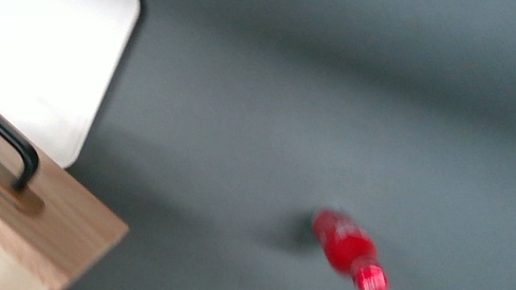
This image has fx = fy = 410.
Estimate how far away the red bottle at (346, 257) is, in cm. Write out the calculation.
Actual size ~ 4.9 cm
Endpoints: (335, 269), (368, 236)
Size in pixels = sqrt((368 - 335)**2 + (269 - 236)**2) = 47 px
Depth = focal length * actual size / size in pixels = 410 * 4.9 / 47 = 42.7 cm
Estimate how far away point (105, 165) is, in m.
0.56
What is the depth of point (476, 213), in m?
0.53
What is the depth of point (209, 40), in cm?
53.0
